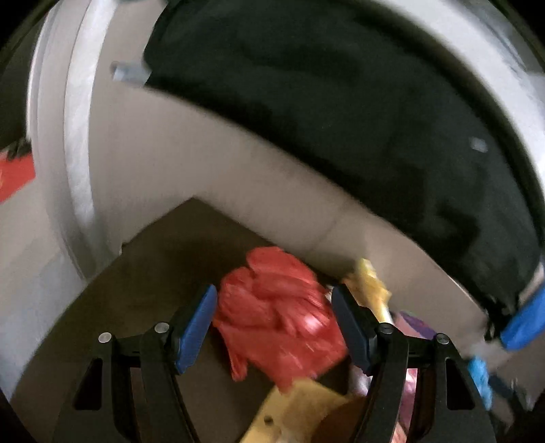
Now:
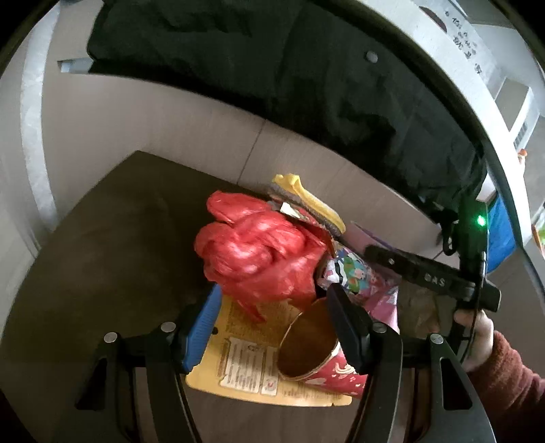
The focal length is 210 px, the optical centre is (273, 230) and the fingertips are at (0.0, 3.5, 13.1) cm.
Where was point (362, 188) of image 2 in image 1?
[431, 280]
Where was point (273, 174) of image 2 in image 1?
[350, 261]
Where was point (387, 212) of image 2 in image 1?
[445, 302]
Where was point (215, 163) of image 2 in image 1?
[284, 233]
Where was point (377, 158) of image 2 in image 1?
[455, 256]
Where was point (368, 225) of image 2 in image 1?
[422, 313]
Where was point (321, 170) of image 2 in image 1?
[400, 261]
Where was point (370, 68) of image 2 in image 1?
[474, 159]
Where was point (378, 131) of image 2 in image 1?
[464, 231]
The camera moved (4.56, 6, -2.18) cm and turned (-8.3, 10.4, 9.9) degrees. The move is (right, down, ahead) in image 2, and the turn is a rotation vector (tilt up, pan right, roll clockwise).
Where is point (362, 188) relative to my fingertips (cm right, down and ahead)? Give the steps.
In image 1: (431, 280)
Lens distortion: too large to triangulate
Estimated depth: about 28.0 cm
Right of the camera: about 12.8 cm
Down from the camera: about -6.0 cm
Offset = (right, down, depth) - fingertips = (12.8, -6.0, 28.0) - (0.0, 3.5, 13.1) = (12.8, -9.5, 14.9) cm
Would the fingertips close on that exact spot? no
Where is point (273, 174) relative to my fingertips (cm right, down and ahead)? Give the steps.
In image 1: (350, 261)
Lens distortion: small
With the camera's turn undone = (350, 261) rotated by (8.3, -10.4, -9.9) degrees = (310, 220)
Parallax in y = 220 - 174 = 46 px
Pixels from centre = 220 - 230 = -10 px
Depth = (focal length * move down - pixels from centre * move ahead) / parallax = (210 * 6 - (-10) * (-2.18)) / 46 = (1260 - 21.8) / 46 = 1238.2 / 46 = 26.9 cm
Right of the camera = (x - centre x) * depth / focal length = (273 - 273) * 26.9 / 210 = 0.0 cm
Down from the camera = (y - centre y) * depth / focal length = (174 - 230) * 26.9 / 210 = -7.2 cm
Offset = (right, down, depth) - fingertips = (0.0, -7.2, 26.9) - (0.0, 3.5, 13.1) = (0.0, -10.7, 13.8) cm
Would the fingertips close on that exact spot? no
